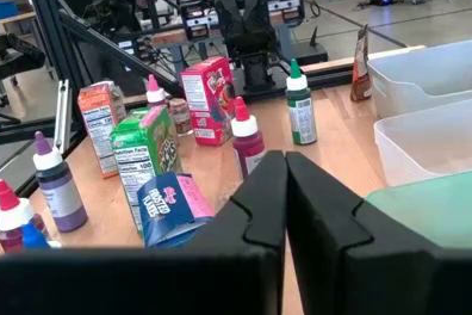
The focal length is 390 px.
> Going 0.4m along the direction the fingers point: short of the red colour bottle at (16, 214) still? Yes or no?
no
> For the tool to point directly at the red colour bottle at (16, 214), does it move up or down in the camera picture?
down
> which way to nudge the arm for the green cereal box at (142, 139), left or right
left
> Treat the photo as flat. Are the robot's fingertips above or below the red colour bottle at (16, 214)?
above
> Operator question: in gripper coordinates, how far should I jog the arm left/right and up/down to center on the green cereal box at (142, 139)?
left 0.115m, then down 0.107m
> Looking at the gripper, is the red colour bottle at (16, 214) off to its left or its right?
left
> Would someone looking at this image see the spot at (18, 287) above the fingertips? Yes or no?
no
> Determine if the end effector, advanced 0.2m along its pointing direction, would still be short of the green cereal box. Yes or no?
yes
